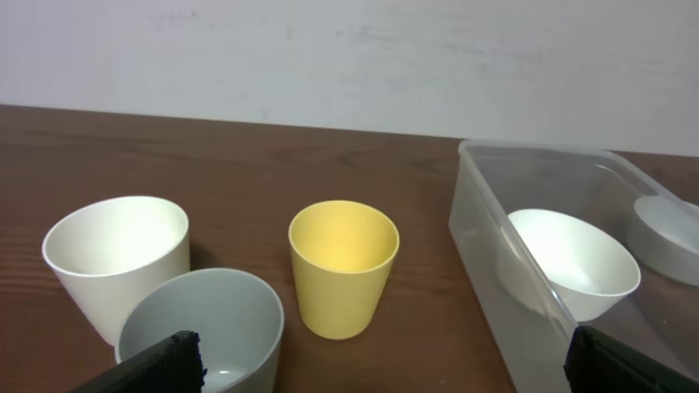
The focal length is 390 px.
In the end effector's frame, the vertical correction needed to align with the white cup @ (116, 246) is 7 cm down.
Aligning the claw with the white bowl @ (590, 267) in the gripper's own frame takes 20 cm to the right and 13 cm down.
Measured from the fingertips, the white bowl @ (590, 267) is 33 cm away.
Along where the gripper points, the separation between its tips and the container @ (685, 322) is 18 cm.
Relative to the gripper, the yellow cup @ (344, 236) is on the left.
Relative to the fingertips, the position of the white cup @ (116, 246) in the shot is higher.
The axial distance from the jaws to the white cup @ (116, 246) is 16 cm.
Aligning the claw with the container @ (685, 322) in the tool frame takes 26 cm to the right and 15 cm down.
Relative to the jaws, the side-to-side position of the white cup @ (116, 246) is 18 cm to the left.
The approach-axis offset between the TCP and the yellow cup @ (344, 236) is 19 cm.
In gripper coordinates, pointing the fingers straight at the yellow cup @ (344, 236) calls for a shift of 3 cm to the left and 8 cm down.
